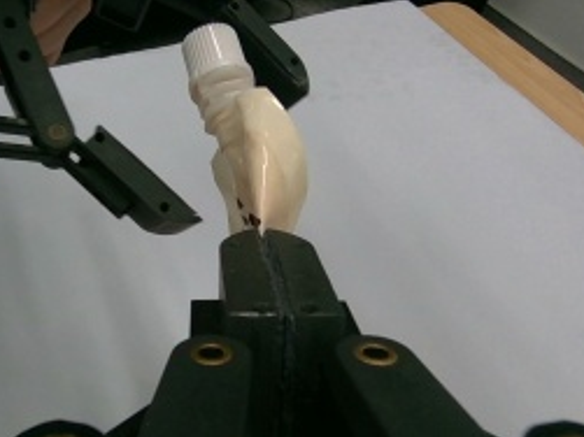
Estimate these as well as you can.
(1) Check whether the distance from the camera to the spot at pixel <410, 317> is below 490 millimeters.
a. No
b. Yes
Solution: b
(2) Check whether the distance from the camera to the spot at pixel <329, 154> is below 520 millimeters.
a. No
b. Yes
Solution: b
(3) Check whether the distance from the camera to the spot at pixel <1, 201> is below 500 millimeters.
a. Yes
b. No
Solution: a
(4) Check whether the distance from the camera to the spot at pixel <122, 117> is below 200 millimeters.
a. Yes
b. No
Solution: b
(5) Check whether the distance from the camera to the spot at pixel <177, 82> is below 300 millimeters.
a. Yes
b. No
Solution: b
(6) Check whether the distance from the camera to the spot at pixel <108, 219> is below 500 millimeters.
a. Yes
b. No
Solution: a
